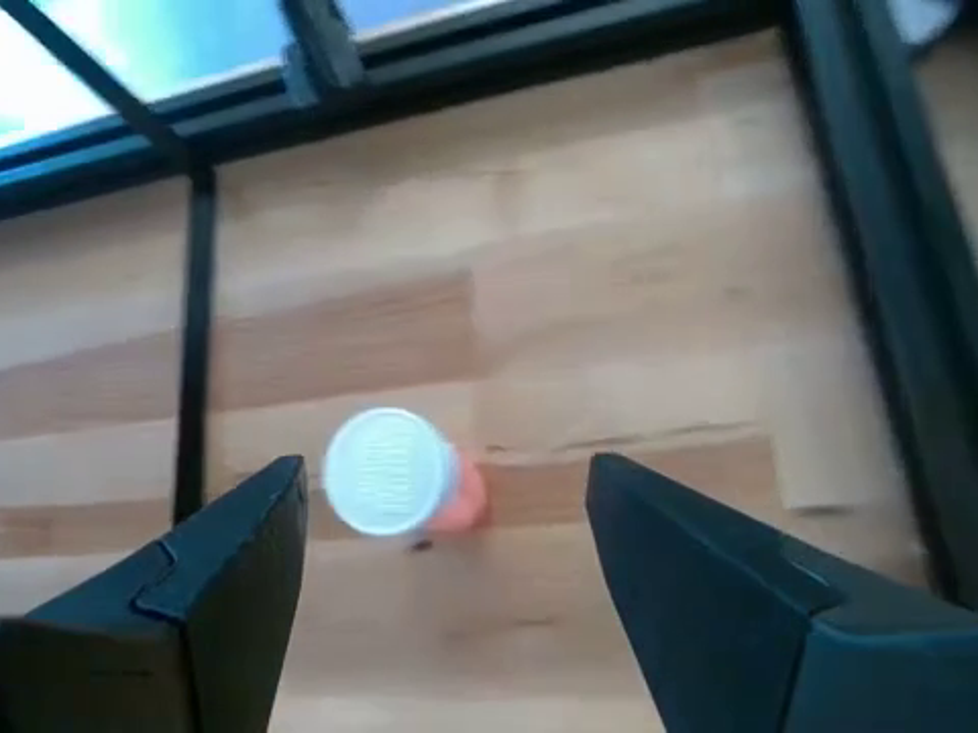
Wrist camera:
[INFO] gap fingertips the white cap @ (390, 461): 0.031 m
